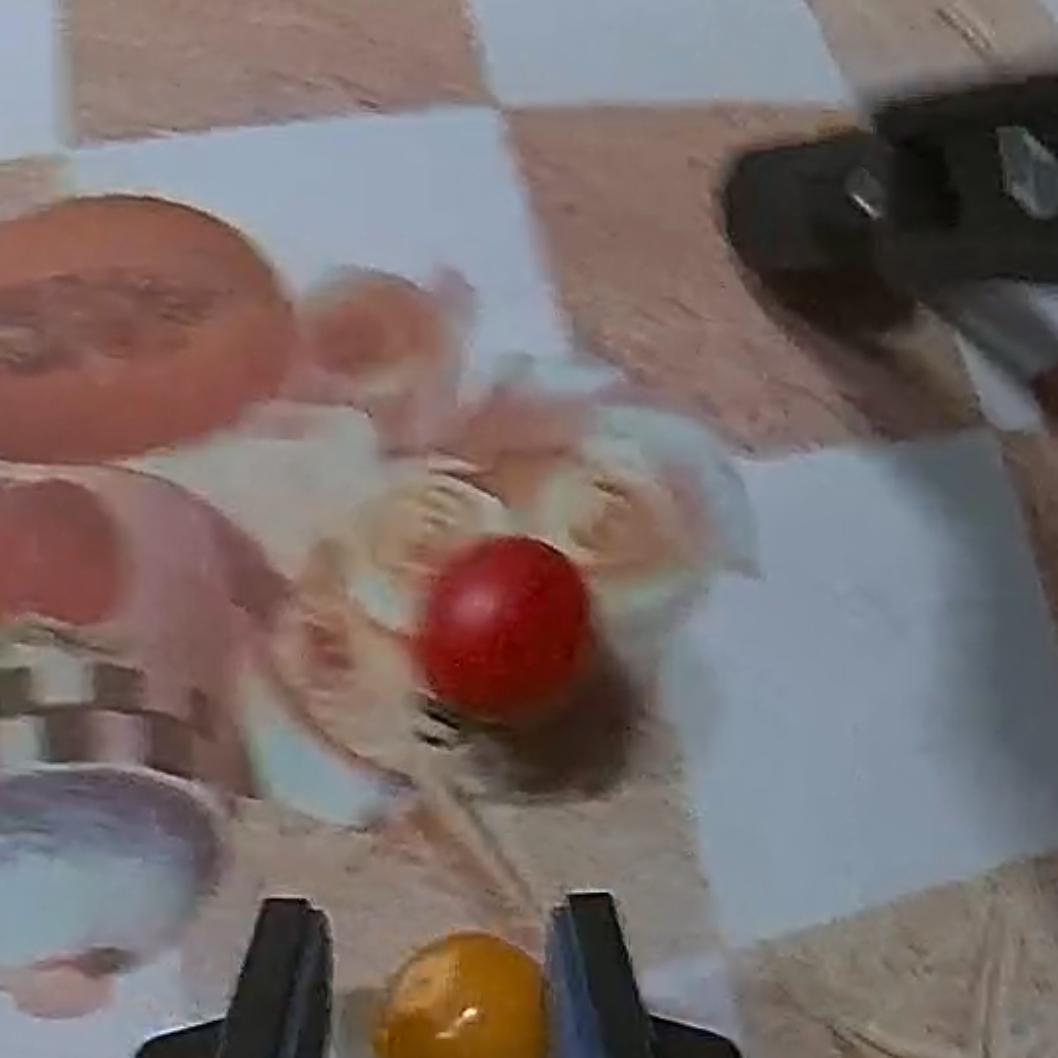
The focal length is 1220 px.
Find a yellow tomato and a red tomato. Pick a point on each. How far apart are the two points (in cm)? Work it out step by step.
Yellow tomato: pixel (465, 1003), depth ≈ 11.8 cm
Red tomato: pixel (509, 603), depth ≈ 13.5 cm
Gap across the image ≈ 4.1 cm
Depth gap = 13.5 - 11.8 = 1.7 cm
Straight-line distance = √(gap across the image² + depth gap²) = √(4.1² + 1.7²) = 4.4 cm
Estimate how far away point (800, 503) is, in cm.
16.6
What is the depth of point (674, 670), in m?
0.16
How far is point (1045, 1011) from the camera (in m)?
0.15
